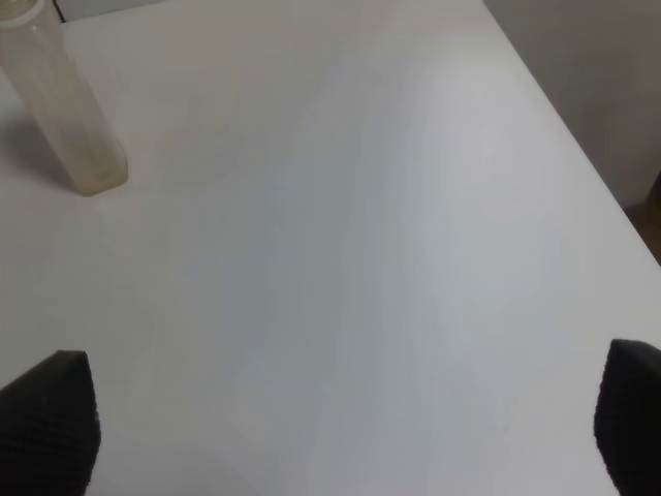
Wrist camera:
Which is closer: the spot at pixel (42, 38), the spot at pixel (392, 458)? -> spot at pixel (392, 458)
Are the camera and the spot at pixel (379, 340) separated by more than 20 centimeters? -> Yes.
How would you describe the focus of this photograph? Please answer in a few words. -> Slightly soft
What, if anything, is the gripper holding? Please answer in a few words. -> Nothing
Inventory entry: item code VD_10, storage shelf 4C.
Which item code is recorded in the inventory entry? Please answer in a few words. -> VD_10
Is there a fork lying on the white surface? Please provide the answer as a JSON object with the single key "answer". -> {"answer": "no"}
